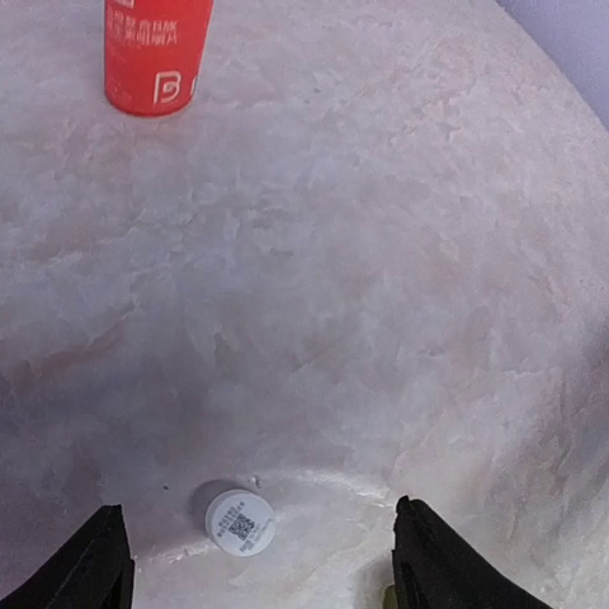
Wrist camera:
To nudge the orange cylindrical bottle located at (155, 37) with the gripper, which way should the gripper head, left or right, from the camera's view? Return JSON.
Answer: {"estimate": "left"}
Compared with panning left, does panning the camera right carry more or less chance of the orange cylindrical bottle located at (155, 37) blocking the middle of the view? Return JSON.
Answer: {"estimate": "less"}
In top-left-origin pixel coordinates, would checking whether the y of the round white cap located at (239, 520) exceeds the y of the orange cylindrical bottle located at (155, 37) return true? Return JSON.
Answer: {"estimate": "yes"}
